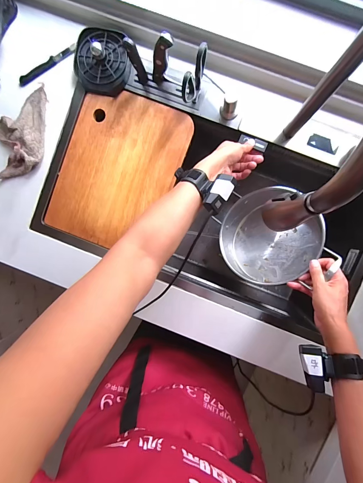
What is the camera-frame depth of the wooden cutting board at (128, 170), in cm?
59.0
